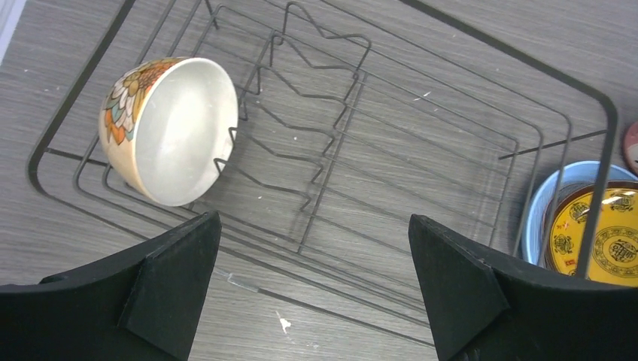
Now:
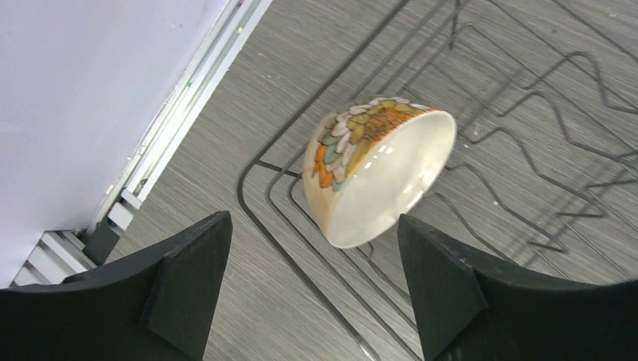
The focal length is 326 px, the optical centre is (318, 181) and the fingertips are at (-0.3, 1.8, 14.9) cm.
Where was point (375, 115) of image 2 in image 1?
[145, 70]
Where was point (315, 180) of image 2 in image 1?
[112, 142]
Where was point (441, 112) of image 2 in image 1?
[205, 60]
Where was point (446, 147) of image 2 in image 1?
[232, 98]
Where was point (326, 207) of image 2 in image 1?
[130, 159]
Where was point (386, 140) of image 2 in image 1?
[159, 84]
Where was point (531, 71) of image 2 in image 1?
[279, 31]
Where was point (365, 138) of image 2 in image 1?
[140, 88]
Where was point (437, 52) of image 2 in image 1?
[203, 33]
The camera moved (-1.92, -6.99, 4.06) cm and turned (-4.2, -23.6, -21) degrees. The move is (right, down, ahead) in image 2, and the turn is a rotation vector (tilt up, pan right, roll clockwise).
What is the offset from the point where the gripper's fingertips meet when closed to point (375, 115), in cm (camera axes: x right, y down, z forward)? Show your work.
Match in image 1: (145, 70)
Lens distortion: small
Corrected for the turn = (145, 70) rotated by (4.2, 23.6, 21) degrees = (338, 26)
Shift in y = 26 - 115 = -89 px
Pixels from centre = 26 - 181 = -155 px
Depth = (focal length × move down - pixels from centre × move ahead) / shift = (326 × (-6.99) - (-155) × 4.06) / (-89) = (-2278.74 - (-629.3)) / (-89) = -1649.44 / (-89) = 18.5 cm
Right of the camera = (x - centre x) × depth / focal length = (375 - 318) × 18.5 / 326 = 3.2 cm
Down from the camera = (y - centre y) × depth / focal length = (115 - 181) × 18.5 / 326 = -3.7 cm
Offset = (right, down, depth) - fingertips = (3.2, -3.7, 18.5) - (-0.3, 1.8, 14.9) = (3.5, -5.5, 3.6) cm
Between the fingers? no
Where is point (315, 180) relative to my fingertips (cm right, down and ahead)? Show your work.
Match in image 1: (112, 142)
Lens distortion: small
Corrected for the turn = (112, 142) rotated by (4.2, 23.6, 21) degrees = (291, 84)
Shift in y = 84 - 180 = -96 px
Pixels from centre = 84 - 181 = -97 px
Depth = (focal length × move down - pixels from centre × move ahead) / shift = (326 × (-6.99) - (-97) × 4.06) / (-96) = (-2278.74 - (-393.82)) / (-96) = -1884.92 / (-96) = 19.6 cm
Right of the camera = (x - centre x) × depth / focal length = (315 - 318) × 19.6 / 326 = -0.2 cm
Down from the camera = (y - centre y) × depth / focal length = (180 - 181) × 19.6 / 326 = -0.1 cm
Offset = (right, down, depth) - fingertips = (-0.2, -0.1, 19.6) - (-0.3, 1.8, 14.9) = (0.1, -1.9, 4.7) cm
Between the fingers? no
